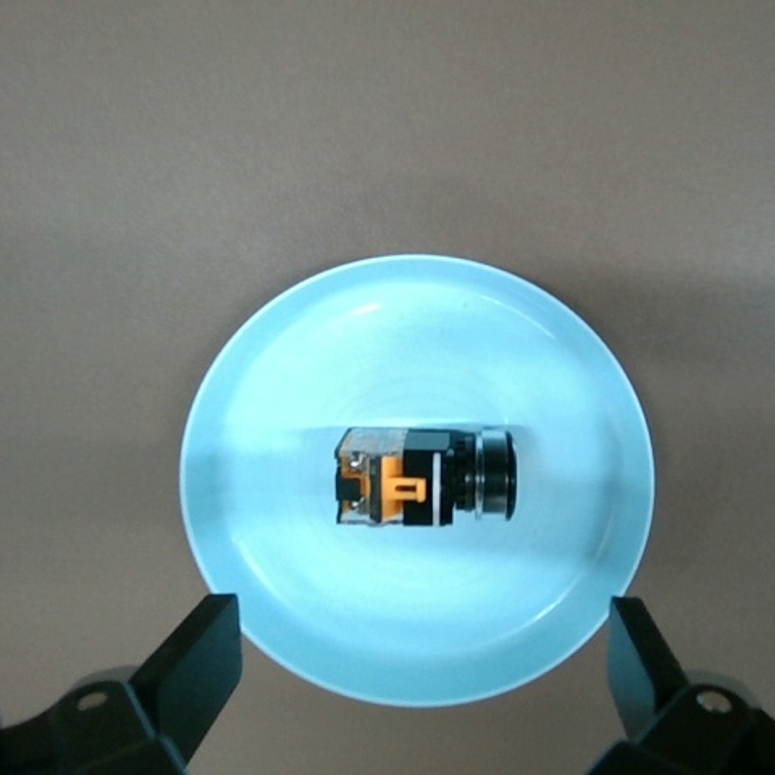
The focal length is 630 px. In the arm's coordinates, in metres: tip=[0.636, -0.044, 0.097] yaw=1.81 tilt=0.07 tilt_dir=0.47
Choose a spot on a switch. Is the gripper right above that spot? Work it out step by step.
Switch: at (425, 480)
Where the gripper would land: (435, 504)
Error right in the image: about -0.002 m
Error up in the image: about 0.022 m
Image right, in the arm's axes = (cos(yaw), sin(yaw)) = (cos(1.81), sin(1.81)) = (-0.237, 0.972)
Image up, in the arm's axes = (-sin(yaw), cos(yaw)) = (-0.972, -0.237)
Move = error right * image right + error up * image up = -0.002 * (-0.237, 0.972) + 0.022 * (-0.972, -0.237) = (-0.021, -0.007) m
Goal = tip + move = (0.636, -0.044) + (-0.021, -0.007) = (0.615, -0.051) m
Distance to move = sqrt((-0.021)^2 + (-0.007)^2) = 0.022 m
Lined up (within 0.02 m)? 0.022 >= 0.02, so no
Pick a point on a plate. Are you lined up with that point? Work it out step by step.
Plate: at (267, 406)
Where the gripper would land: (435, 504)
Error right in the image: about -0.066 m
Error up in the image: about 0.046 m
Image right, in the arm's axes = (cos(yaw), sin(yaw)) = (cos(1.81), sin(1.81)) = (-0.237, 0.972)
Image up, in the arm's axes = (-sin(yaw), cos(yaw)) = (-0.972, -0.237)
Move = error right * image right + error up * image up = -0.066 * (-0.237, 0.972) + 0.046 * (-0.972, -0.237) = (-0.029, -0.075) m
Goal = tip + move = (0.636, -0.044) + (-0.029, -0.075) = (0.607, -0.119) m
Distance to move = sqrt((-0.029)^2 + (-0.075)^2) = 0.080 m
Lined up (within 0.02 m)? 0.080 >= 0.02, so no
